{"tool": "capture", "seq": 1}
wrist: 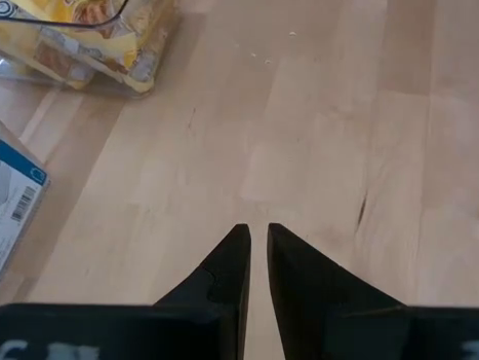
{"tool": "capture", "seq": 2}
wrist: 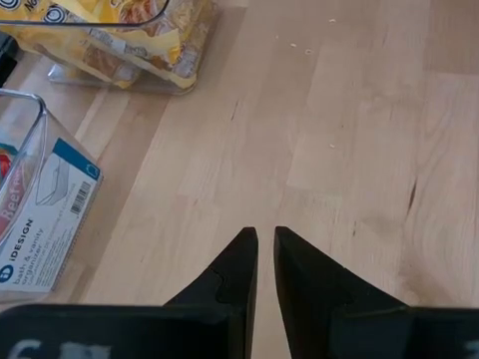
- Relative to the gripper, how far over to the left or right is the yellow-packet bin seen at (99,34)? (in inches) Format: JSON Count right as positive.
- {"right_in": -5.0}
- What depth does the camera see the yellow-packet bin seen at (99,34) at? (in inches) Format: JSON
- {"answer_in": 11.0}
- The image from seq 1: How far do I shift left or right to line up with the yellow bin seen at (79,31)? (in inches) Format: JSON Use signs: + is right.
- {"right_in": -5.0}
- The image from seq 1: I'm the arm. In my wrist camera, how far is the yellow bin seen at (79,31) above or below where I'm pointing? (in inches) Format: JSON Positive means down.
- {"down_in": -3.0}
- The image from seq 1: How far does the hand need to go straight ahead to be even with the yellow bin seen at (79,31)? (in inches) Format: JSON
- {"answer_in": 7.5}
